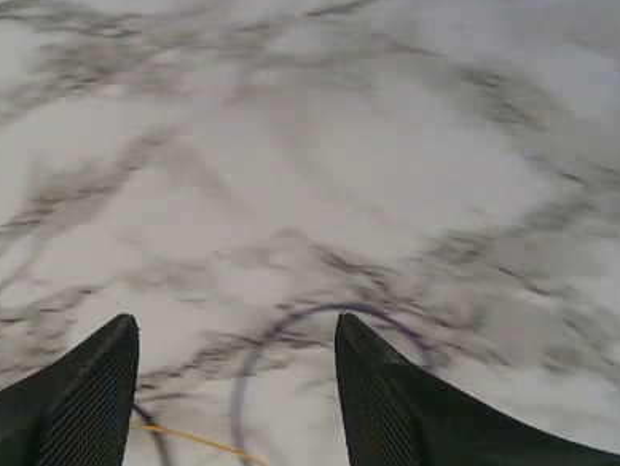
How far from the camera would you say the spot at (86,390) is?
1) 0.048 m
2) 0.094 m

2) 0.094 m

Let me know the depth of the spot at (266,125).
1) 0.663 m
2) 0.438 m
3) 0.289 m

3) 0.289 m

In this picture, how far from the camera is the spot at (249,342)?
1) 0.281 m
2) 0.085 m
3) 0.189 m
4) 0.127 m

1) 0.281 m

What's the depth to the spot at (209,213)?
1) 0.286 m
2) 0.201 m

1) 0.286 m

